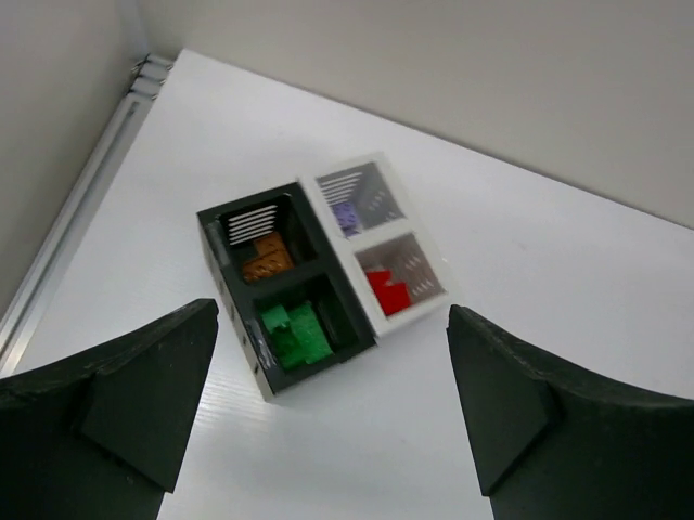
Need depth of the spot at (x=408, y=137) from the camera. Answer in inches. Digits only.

26.3

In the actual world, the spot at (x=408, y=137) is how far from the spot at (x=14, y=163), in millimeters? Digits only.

509

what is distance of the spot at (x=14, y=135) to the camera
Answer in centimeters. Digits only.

43.5

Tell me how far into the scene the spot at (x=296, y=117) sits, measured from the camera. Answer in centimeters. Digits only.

63.1

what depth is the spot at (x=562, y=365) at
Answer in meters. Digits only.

0.090

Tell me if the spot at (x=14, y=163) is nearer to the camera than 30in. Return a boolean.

True

